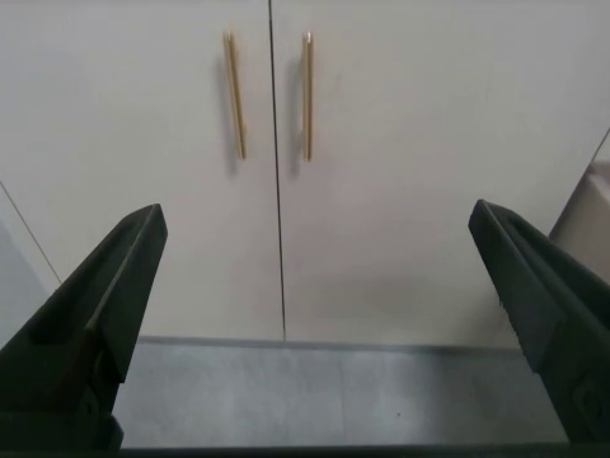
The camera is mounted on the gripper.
How distant is the pale cabinet doors at (394, 166) from point (130, 143)?
(A) 0.687 m
(B) 0.085 m
(C) 0.171 m
(D) 0.343 m
D
How distant is point (306, 398) from point (431, 145)?
(A) 0.577 m
(B) 0.411 m
A
How distant is point (412, 66) from point (395, 359)?
(A) 1.436 m
(B) 0.654 m
B
How distant is point (226, 64) from point (318, 312)?
(A) 0.741 m
(B) 0.481 m
B
I'd like the distance from the camera to the pale cabinet doors at (394, 166).
(A) 0.258 m
(B) 1.169 m
(C) 0.121 m
(D) 0.550 m
D
What's the camera's distance to point (226, 64)?
(A) 0.423 m
(B) 0.283 m
A
What's the distance from my viewpoint to point (412, 66)?
(A) 1.023 m
(B) 0.461 m
(C) 1.522 m
(D) 0.687 m
B
